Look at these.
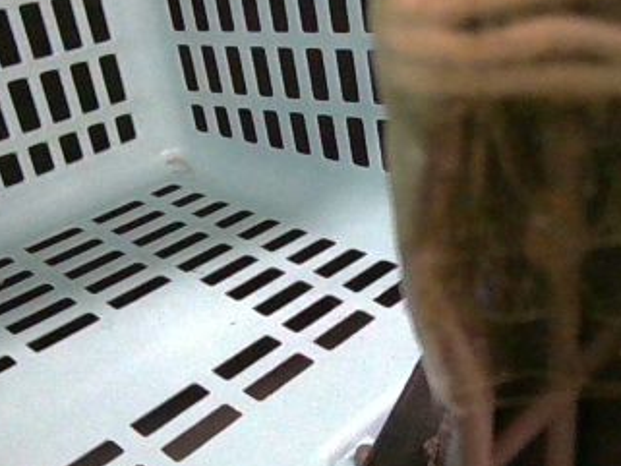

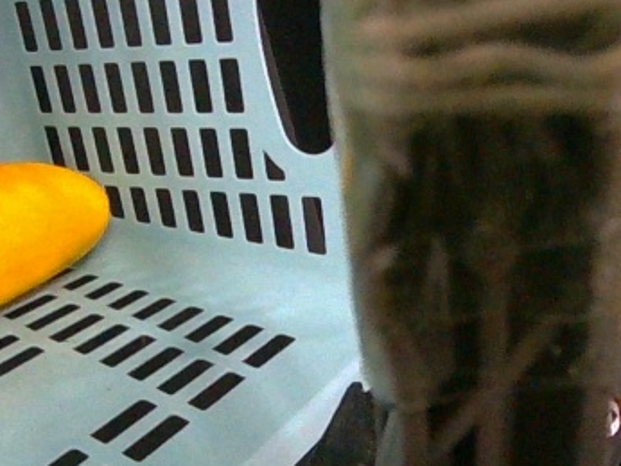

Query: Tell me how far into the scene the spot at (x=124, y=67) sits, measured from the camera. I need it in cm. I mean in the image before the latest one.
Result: 35.2 centimetres
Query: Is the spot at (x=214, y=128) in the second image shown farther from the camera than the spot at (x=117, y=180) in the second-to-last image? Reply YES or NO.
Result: NO
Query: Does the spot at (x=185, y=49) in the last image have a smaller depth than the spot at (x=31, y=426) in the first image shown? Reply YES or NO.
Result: NO
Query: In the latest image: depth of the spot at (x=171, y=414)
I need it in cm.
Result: 21.8 centimetres
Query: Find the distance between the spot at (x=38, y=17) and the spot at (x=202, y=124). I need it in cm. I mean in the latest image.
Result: 9.0 centimetres
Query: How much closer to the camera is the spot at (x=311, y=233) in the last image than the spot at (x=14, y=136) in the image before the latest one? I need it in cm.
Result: 4.8 centimetres
